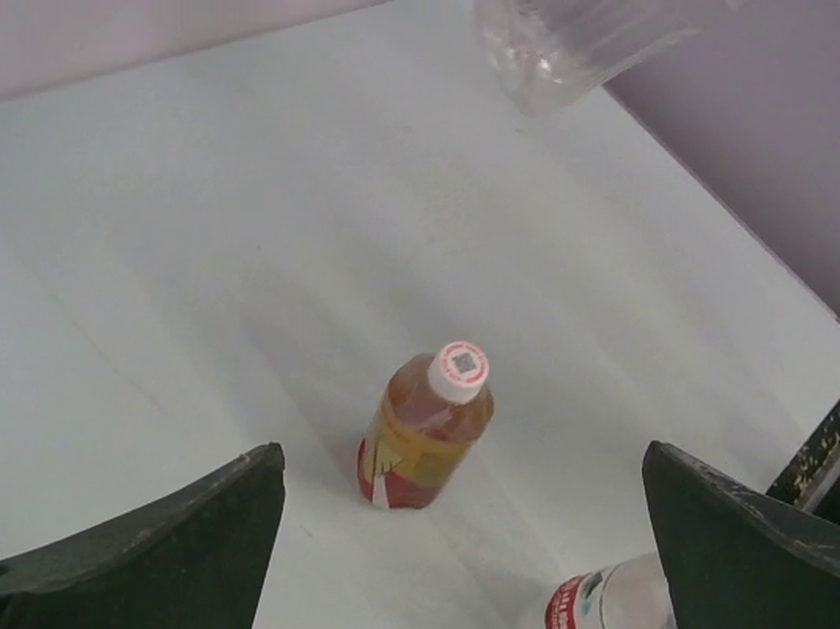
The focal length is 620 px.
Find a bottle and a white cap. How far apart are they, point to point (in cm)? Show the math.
Bottle: at (436, 409), depth: about 35.3 cm
White cap: at (460, 368), depth: about 33.4 cm
Gap in the image plane: about 2.7 cm
Depth gap = 35.3 - 33.4 = 1.9 cm
Total distance = sqrt(gap in the image plane^2 + depth gap^2) = sqrt(2.7^2 + 1.9^2) = 3.3 cm
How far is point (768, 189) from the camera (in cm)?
78.7
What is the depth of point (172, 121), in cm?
57.5
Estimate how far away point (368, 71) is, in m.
0.681
